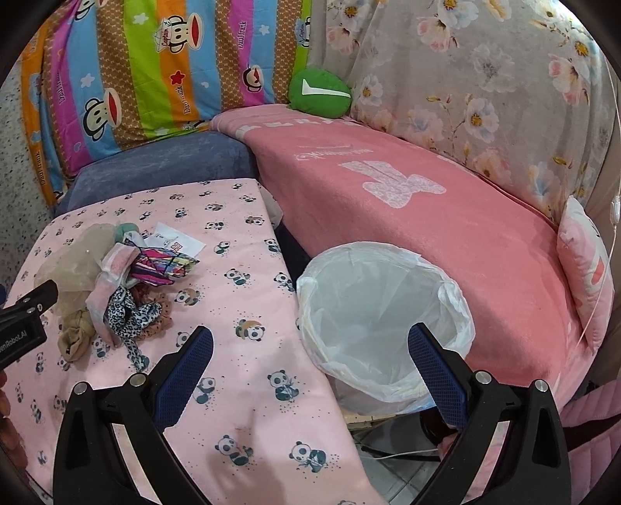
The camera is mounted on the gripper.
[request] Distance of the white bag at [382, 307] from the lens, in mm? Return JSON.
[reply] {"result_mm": 462}
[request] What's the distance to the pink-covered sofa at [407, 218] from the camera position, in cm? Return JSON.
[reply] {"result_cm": 43.7}
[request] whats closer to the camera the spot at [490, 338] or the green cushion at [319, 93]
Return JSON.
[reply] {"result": "spot at [490, 338]"}
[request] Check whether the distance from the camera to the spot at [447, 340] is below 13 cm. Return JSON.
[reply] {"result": false}
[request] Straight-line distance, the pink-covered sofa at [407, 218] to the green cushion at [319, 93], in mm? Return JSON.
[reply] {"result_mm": 1031}
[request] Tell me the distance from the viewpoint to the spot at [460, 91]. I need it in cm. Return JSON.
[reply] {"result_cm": 63.2}
